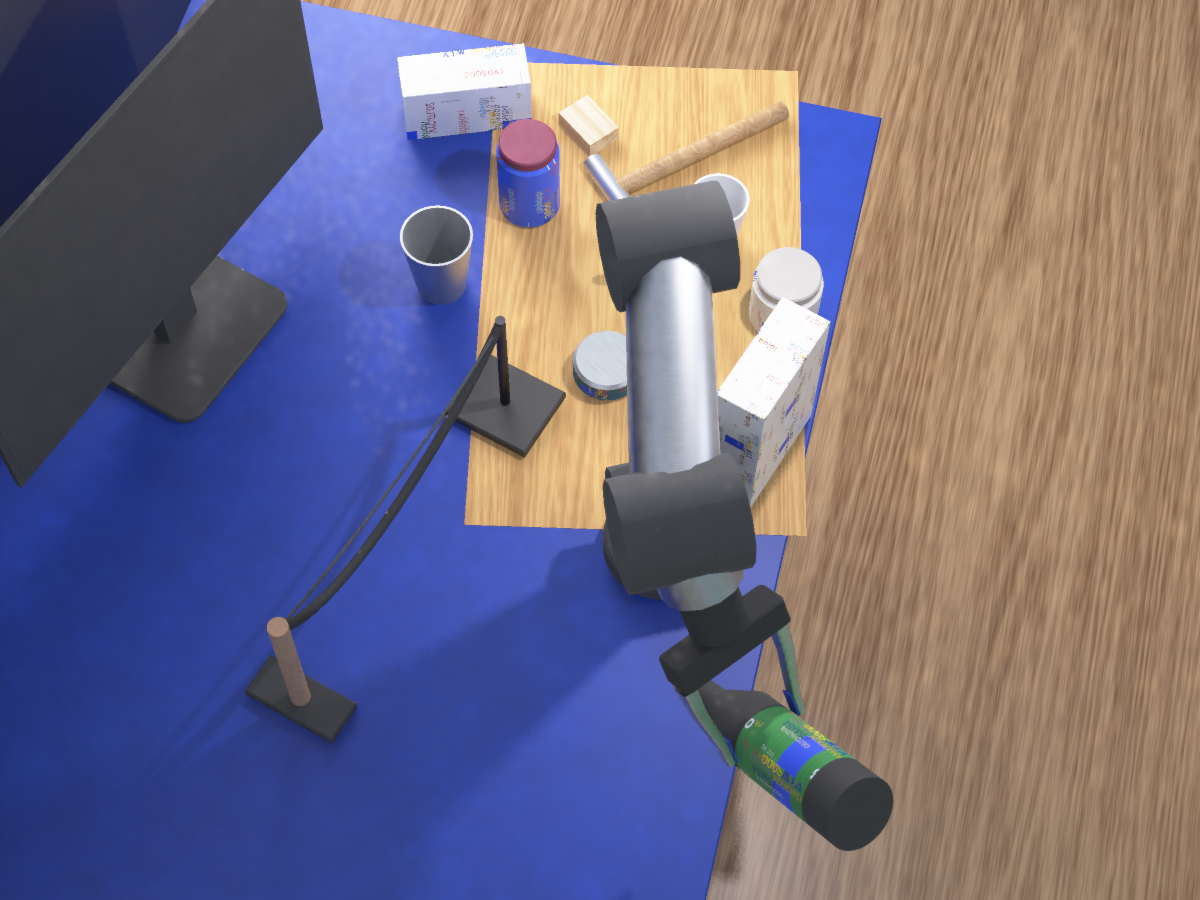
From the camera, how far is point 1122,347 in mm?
3300

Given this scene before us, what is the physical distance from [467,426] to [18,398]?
0.535m

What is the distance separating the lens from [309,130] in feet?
8.345

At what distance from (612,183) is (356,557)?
66.1cm

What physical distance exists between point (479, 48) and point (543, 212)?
0.241 metres

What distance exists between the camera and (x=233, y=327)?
2.521 meters

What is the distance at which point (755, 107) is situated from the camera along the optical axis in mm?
2704

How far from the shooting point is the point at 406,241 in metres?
2.493

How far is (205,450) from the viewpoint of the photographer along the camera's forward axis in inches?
96.42

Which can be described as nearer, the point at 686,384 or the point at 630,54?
the point at 686,384

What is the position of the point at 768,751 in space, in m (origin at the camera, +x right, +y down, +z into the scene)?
(0.160, 0.287, 1.923)

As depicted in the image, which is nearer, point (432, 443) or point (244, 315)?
point (432, 443)

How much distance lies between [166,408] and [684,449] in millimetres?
889

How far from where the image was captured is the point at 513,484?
7.974 feet

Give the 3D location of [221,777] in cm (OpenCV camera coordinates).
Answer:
(-42.2, 36.5, 225.3)

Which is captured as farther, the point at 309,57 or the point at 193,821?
the point at 309,57

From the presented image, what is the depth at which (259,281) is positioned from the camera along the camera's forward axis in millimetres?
2554
